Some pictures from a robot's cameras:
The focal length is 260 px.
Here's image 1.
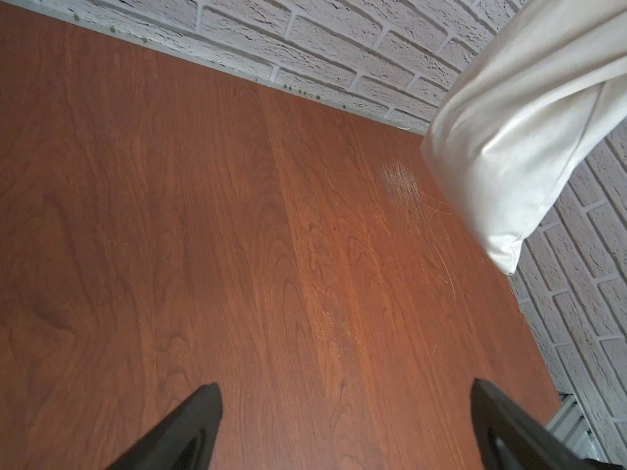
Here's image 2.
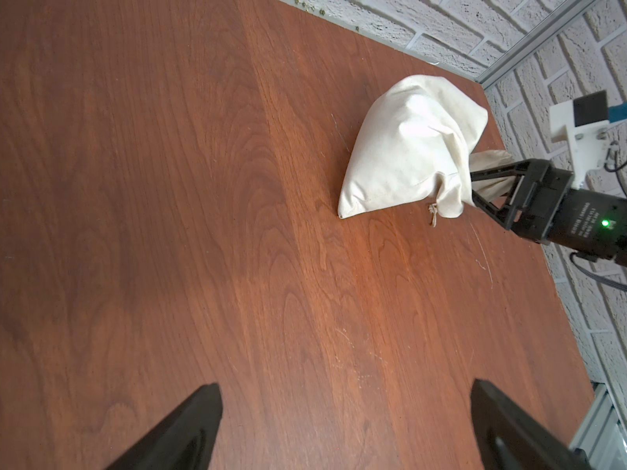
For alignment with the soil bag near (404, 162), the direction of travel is right.
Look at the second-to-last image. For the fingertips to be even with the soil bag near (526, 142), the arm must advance 13.7 cm.
